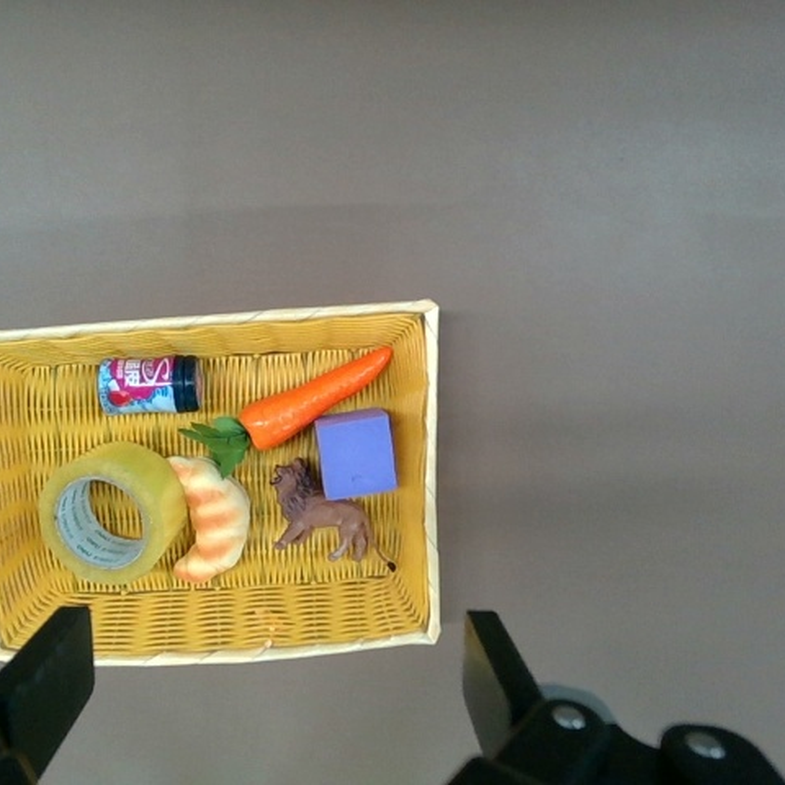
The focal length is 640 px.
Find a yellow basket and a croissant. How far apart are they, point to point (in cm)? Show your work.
Yellow basket: pixel (25, 416), depth ≈ 55.5 cm
Croissant: pixel (218, 502), depth ≈ 54.0 cm
Difference across the image ≈ 18.8 cm
Depth difference = 55.5 − 54.0 = 1.5 cm
Distance = √(difference across the image² + depth difference²) = √(18.8² + 1.5²) = 18.9 cm
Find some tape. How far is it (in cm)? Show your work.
Pixel: (102, 556)
Opposite edges: (55, 552), (175, 473)
Apparent size = √((175 − 55)² + (552 − 473)²) = 144 px
Real size ≈ 11.7 cm
Distance from the camera = focal length × real size ÷ apparent size = 640 × 11.7 ÷ 144 = 52.0 cm
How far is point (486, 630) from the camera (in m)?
0.134
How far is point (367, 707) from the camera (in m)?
0.609
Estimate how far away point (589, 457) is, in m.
0.576
